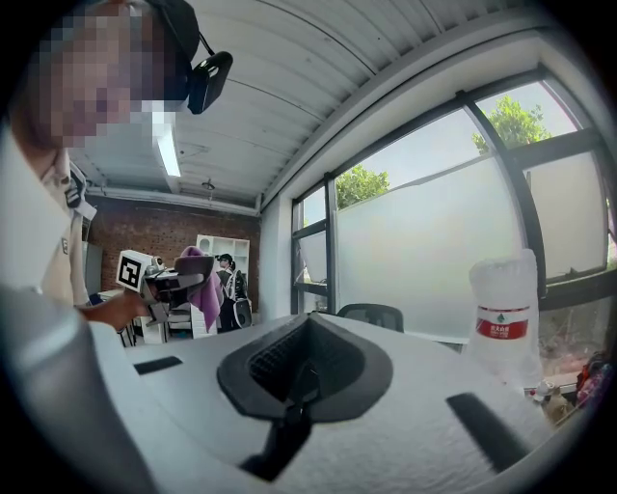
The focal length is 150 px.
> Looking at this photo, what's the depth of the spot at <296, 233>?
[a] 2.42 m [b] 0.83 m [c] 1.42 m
a
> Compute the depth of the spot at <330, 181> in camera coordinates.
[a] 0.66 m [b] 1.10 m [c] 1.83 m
c
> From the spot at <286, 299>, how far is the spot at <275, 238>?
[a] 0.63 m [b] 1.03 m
b
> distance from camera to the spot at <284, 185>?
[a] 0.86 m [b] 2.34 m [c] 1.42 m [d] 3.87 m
b
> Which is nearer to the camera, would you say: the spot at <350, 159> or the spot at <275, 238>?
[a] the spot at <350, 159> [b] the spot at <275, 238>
a
